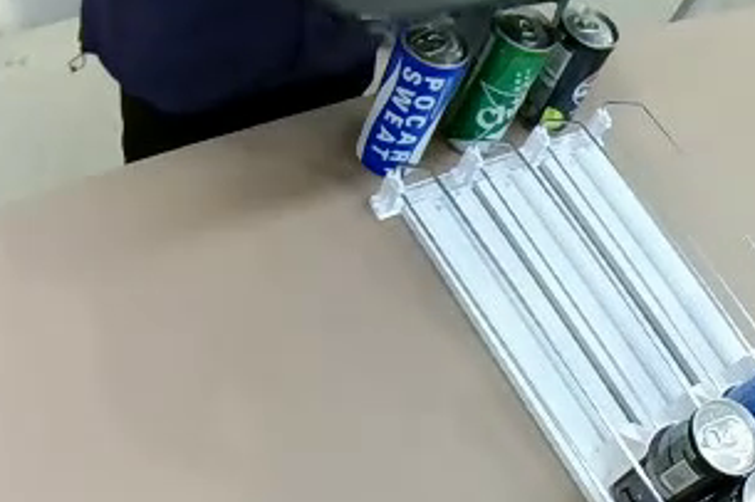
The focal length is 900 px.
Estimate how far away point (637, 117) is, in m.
0.835
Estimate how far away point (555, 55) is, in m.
0.715
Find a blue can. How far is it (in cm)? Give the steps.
Pixel: (427, 68)
Opposite edges: (381, 85), (443, 110)
Size in pixels = sqrt((443 - 381)^2 + (110 - 85)^2) = 67 px
Physical size ≈ 4.9 cm
Distance = focal length * physical size / size in pixels = 900 * 4.9 / 67 = 65.8 cm
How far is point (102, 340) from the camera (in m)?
0.565
